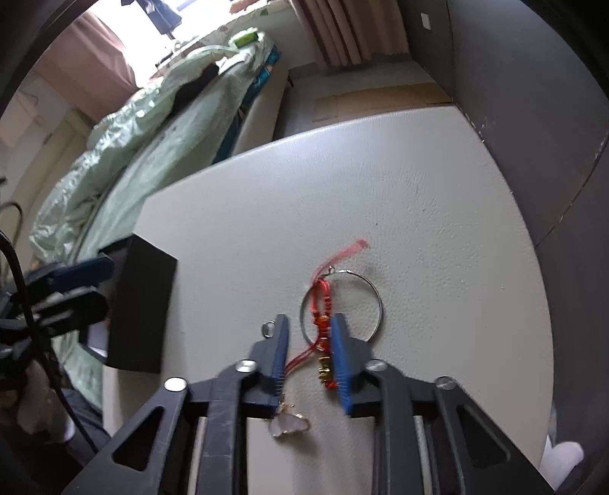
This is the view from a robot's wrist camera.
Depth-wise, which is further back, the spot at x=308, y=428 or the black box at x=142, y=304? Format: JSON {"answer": "black box at x=142, y=304"}
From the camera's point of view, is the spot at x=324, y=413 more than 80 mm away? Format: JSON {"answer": true}
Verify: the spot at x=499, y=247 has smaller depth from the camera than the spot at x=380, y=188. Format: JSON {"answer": true}
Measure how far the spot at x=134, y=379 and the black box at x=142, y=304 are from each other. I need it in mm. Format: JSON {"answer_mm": 94}
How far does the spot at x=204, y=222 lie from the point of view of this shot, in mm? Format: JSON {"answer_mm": 215}
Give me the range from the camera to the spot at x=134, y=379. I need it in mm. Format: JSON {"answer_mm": 171}
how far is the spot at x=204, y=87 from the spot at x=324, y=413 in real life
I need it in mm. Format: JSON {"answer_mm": 818}
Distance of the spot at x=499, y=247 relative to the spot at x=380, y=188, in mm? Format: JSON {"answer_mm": 91}
